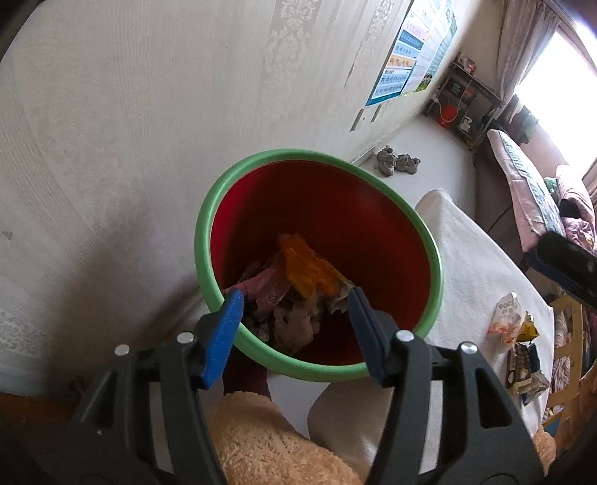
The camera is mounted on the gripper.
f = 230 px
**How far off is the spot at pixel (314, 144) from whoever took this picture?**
Roughly 52.2 cm.

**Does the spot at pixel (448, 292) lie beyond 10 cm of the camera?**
Yep.

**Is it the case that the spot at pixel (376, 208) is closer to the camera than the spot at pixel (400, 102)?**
Yep.

